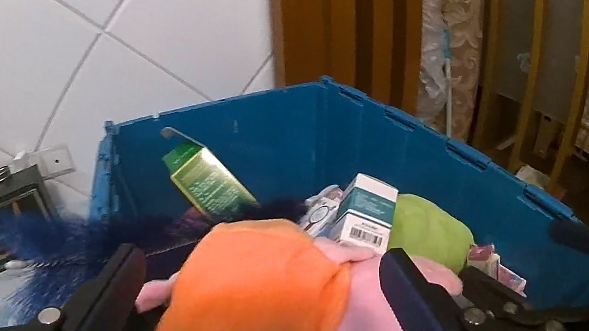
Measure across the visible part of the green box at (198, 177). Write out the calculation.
True size ≈ 5.4 cm
Endpoints: (182, 193), (217, 159)
Size in the image = √((217 − 182)² + (193 − 159)²) = 49 px
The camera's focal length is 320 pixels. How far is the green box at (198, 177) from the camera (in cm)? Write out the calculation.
Depth = focal length × true size ÷ size in the image = 320 × 5.4 ÷ 49 = 35.3 cm
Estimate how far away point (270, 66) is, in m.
0.884
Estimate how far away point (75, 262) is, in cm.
16.4
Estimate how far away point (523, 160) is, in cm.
101.7
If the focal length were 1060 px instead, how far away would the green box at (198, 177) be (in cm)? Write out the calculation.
Depth = focal length × true size ÷ size in the image = 1060 × 5.4 ÷ 49 = 116.8 cm
